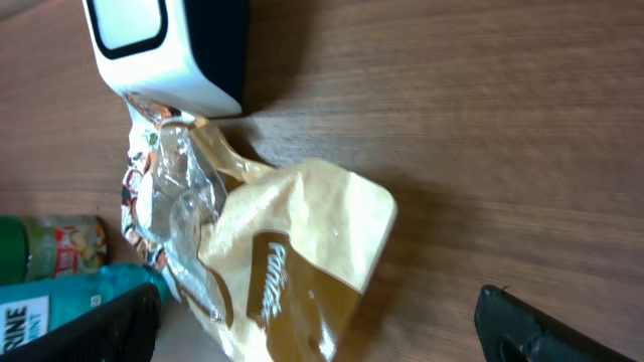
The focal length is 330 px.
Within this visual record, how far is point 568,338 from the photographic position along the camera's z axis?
63 mm

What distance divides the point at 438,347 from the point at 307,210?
0.302 feet

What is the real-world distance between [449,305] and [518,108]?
0.322 feet

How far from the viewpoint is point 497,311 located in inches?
3.29

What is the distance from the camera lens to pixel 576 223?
5.34 inches

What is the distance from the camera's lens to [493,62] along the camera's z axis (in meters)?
0.156

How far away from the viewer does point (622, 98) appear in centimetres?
13.2

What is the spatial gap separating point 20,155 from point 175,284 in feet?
1.117

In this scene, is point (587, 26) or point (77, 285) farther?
point (77, 285)

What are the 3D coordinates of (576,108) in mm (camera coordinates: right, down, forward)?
(111, -31, 139)

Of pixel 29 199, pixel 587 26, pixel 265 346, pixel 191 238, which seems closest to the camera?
pixel 587 26

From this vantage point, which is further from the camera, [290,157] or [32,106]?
[32,106]

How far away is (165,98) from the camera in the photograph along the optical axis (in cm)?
21.6

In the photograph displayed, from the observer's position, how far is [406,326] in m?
0.165

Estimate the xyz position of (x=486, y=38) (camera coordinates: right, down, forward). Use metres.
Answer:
(0.082, -0.069, 0.159)

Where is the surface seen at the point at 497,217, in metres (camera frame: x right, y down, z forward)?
(0.082, 0.017, 0.149)

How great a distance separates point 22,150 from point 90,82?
6.36 inches

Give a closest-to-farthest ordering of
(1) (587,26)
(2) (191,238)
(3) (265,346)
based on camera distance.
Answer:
(1) (587,26)
(3) (265,346)
(2) (191,238)

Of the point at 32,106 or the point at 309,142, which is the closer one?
the point at 309,142

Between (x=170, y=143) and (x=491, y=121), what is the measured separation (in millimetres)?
188

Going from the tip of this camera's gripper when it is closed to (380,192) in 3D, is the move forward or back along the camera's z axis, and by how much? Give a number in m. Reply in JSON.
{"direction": "forward", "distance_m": 0.046}

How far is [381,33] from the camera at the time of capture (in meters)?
0.185

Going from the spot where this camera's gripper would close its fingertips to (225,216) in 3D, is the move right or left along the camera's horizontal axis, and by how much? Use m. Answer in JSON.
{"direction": "left", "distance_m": 0.051}

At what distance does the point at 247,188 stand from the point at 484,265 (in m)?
0.123

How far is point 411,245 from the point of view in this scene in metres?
0.167

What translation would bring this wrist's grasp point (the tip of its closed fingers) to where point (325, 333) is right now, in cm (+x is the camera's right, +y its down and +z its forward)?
(0.3, 3.4, 5.1)

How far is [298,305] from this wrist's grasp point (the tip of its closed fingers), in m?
0.066
